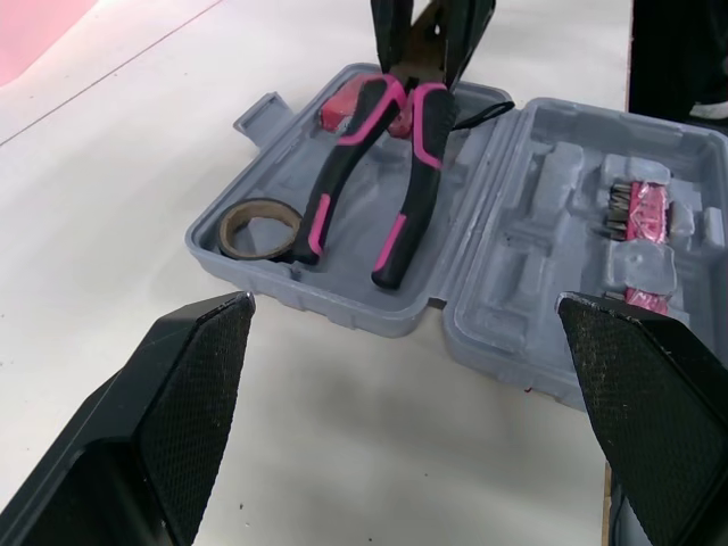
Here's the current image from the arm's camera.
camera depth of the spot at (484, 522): 15 centimetres.
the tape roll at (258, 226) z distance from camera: 23 centimetres.
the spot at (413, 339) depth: 20 centimetres.
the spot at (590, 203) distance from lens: 25 centimetres.
